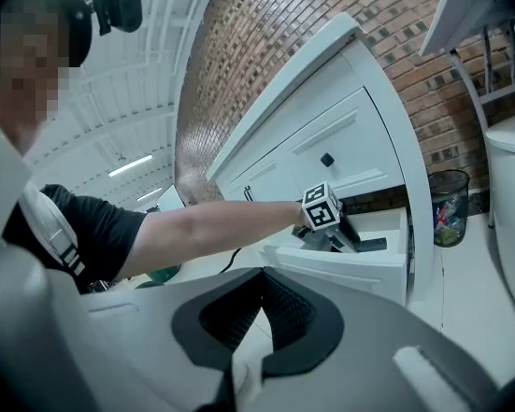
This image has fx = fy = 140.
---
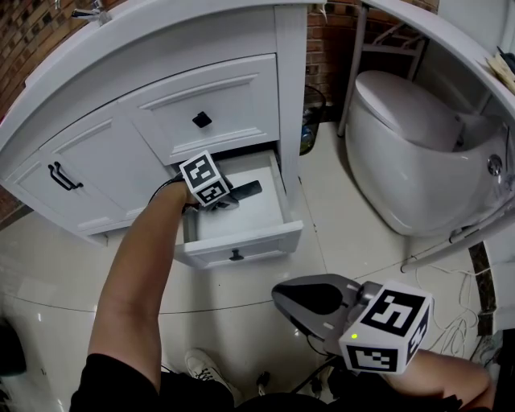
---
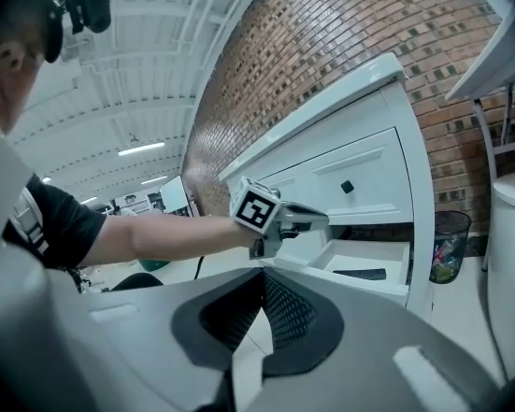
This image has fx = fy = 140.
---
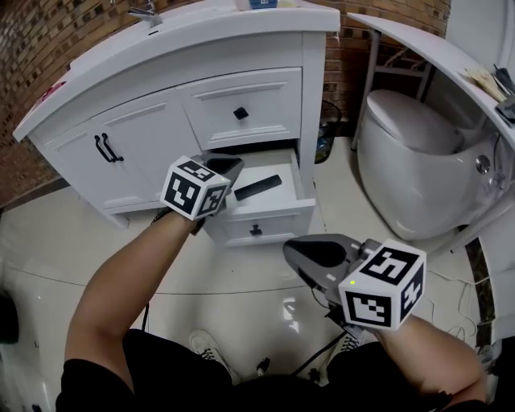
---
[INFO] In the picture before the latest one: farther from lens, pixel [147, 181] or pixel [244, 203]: Pixel [147, 181].
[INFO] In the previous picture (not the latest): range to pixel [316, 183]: 41.6 centimeters.
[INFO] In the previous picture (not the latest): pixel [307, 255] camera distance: 55.5 centimeters.
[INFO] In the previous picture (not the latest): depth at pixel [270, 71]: 87.4 centimeters.
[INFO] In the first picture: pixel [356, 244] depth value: 32.4 centimeters.
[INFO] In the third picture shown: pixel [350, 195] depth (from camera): 34.4 centimeters.
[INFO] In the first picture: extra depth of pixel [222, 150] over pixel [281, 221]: 28.0 centimeters.
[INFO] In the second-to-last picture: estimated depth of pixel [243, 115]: 134.0 centimeters.
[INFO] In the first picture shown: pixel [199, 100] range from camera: 150.5 centimeters.
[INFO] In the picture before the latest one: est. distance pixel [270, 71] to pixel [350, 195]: 120.6 centimeters.
